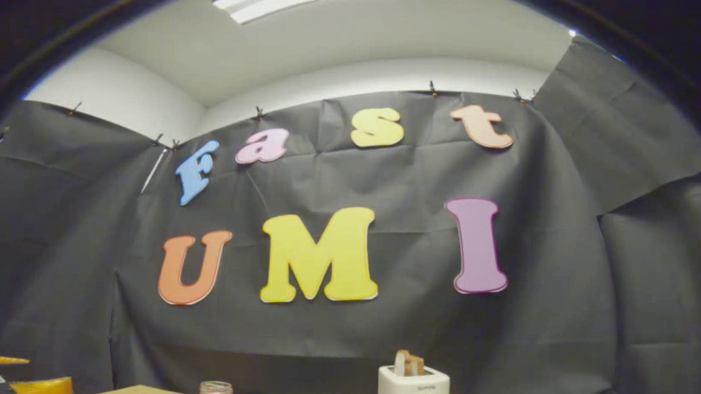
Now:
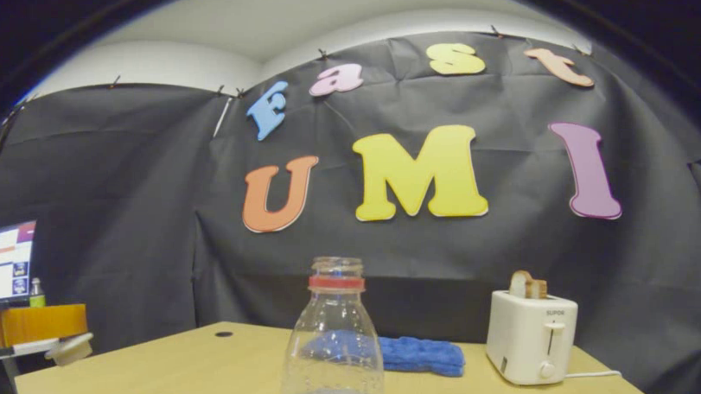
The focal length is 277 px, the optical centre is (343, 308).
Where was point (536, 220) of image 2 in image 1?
[420, 301]
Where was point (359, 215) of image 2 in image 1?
[262, 296]
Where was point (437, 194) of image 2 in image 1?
[333, 279]
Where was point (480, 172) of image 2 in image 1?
[373, 257]
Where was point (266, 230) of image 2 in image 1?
[179, 302]
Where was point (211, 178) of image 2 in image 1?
[134, 237]
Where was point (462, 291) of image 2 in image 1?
[354, 365]
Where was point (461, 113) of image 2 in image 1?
[366, 193]
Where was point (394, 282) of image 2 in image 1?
[293, 359]
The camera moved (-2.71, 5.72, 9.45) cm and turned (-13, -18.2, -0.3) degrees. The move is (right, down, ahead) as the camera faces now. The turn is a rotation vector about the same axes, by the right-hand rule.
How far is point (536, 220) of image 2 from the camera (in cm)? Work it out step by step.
Same point in image 1: (420, 301)
Lens distortion: too large to triangulate
Estimated depth ≈ 49.4 cm
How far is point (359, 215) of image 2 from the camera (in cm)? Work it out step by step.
Same point in image 1: (262, 296)
Lens distortion: too large to triangulate
Estimated depth ≈ 72.6 cm
